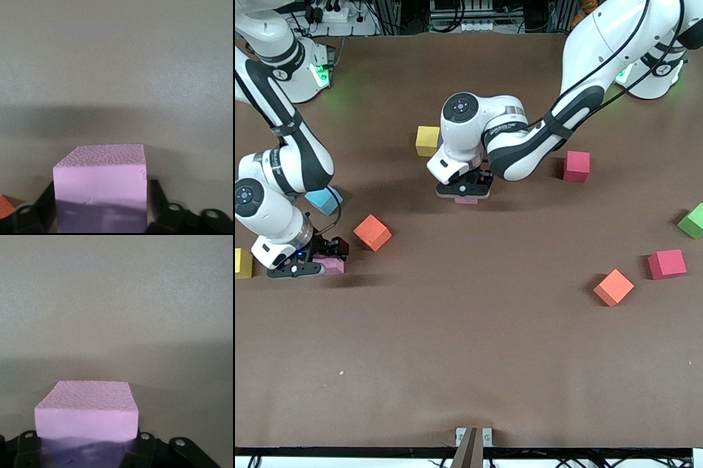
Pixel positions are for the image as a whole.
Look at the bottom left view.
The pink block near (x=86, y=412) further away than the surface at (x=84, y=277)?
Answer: No
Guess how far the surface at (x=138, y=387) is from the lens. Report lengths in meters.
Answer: The depth of the surface at (x=138, y=387) is 0.163m.
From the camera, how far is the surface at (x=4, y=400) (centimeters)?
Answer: The camera is separated from the surface at (x=4, y=400) by 15.8cm.
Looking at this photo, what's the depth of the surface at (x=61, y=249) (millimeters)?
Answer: The camera is separated from the surface at (x=61, y=249) by 147mm.
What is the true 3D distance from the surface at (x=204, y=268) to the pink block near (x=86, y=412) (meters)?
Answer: From the surface at (x=204, y=268) to the pink block near (x=86, y=412) it is 0.143m.
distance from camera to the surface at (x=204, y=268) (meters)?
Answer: The surface at (x=204, y=268) has a depth from the camera of 0.155m.
